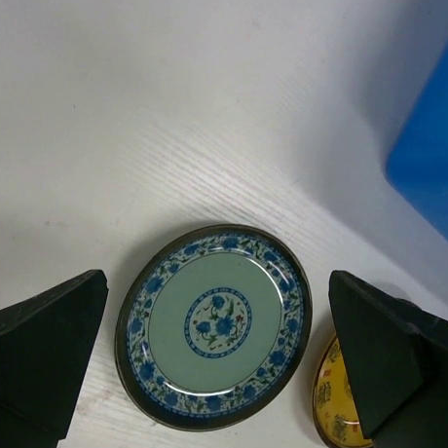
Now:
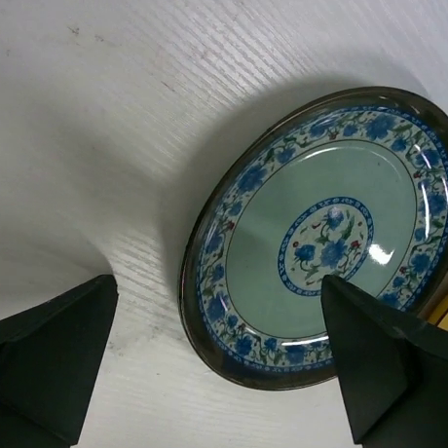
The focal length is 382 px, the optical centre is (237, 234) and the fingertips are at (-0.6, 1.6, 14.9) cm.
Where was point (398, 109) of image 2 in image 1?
[240, 233]
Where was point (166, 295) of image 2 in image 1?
[111, 366]
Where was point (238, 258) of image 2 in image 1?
[156, 335]
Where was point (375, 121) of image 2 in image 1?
[225, 241]
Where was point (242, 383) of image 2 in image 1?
[174, 426]
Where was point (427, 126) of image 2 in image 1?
[259, 239]
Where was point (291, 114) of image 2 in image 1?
[171, 243]
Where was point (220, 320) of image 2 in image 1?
[150, 380]
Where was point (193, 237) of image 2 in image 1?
[119, 321]
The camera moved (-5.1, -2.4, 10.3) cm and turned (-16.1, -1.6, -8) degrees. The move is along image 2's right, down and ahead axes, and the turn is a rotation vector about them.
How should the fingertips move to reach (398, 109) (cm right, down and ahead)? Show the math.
In image 1: (240, 233)
Lens distortion: small
Without the rotation = (240, 233) rotated by (16.1, 1.6, 8) degrees = (259, 124)
Shift in x = 259 − 398 = -139 px
Pixels from centre = 259 − 237 = 22 px
Depth = (focal length × move right − pixels from centre × move ahead) ÷ shift = (382 × (-5.1) − 22 × 10.3) ÷ (-139) = (-1948.2 − 226.6) ÷ (-139) = -2174.8 ÷ (-139) = 15.6 cm
Right of the camera = (x − centre x) × depth ÷ focal length = (398 − 237) × 15.6 ÷ 382 = 6.6 cm
Down from the camera = (y − centre y) × depth ÷ focal length = (109 − 234) × 15.6 ÷ 382 = -5.1 cm
From the fingertips = (right, down, depth) − fingertips = (6.6, -5.1, 15.6) − (-0.6, 1.6, 14.9) = (7.2, -6.7, 0.7) cm
Between the fingers? no
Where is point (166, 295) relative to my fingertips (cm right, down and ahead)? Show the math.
In image 1: (111, 366)
Lens distortion: small
Without the rotation = (111, 366) rotated by (16.1, 1.6, 8) degrees = (120, 237)
Shift in y = 237 − 295 = -58 px
Pixels from centre = 237 − 234 = 3 px
Depth = (focal length × move down − pixels from centre × move ahead) ÷ shift = (382 × (-2.4) − 3 × 10.3) ÷ (-58) = (-916.8 − 30.9) ÷ (-58) = -947.7 ÷ (-58) = 16.3 cm
Right of the camera = (x − centre x) × depth ÷ focal length = (166 − 237) × 16.3 ÷ 382 = -3.0 cm
Down from the camera = (y − centre y) × depth ÷ focal length = (295 − 234) × 16.3 ÷ 382 = 2.6 cm
From the fingertips = (right, down, depth) − fingertips = (-3.0, 2.6, 16.3) − (-0.6, 1.6, 14.9) = (-2.4, 1.0, 1.4) cm
Between the fingers? maybe
